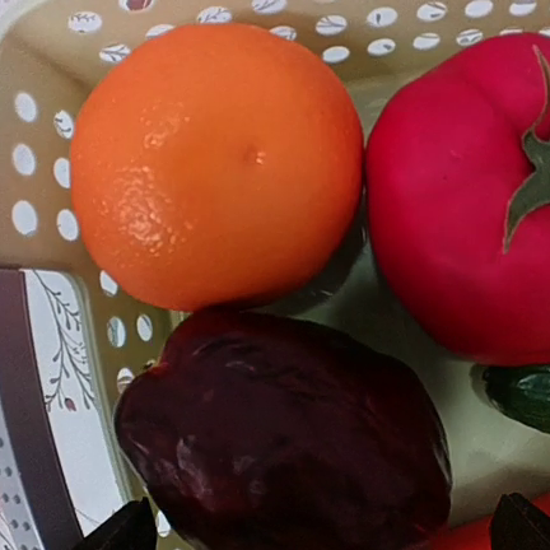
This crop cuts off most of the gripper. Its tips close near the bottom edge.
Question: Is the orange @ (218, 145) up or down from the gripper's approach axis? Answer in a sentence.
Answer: For pointing at the orange @ (218, 145), the required vertical shift in the gripper's own frame is up.

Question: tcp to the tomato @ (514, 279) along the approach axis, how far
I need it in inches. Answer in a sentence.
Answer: The axial distance from the jaws to the tomato @ (514, 279) is 0.4 inches.

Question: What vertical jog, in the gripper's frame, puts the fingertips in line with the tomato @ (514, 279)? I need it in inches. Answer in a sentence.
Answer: The TCP, moving up or down in the gripper frame to center on the tomato @ (514, 279), needs to go 2.3 inches up.

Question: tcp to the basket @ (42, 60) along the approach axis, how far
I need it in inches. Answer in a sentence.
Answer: The axial distance from the jaws to the basket @ (42, 60) is 1.5 inches.

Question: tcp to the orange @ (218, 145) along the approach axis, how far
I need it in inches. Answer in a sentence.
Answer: The axial distance from the jaws to the orange @ (218, 145) is 0.7 inches.

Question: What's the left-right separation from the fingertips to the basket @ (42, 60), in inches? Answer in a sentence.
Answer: In the left-right direction, the basket @ (42, 60) is displaced from the claw by 2.7 inches left.

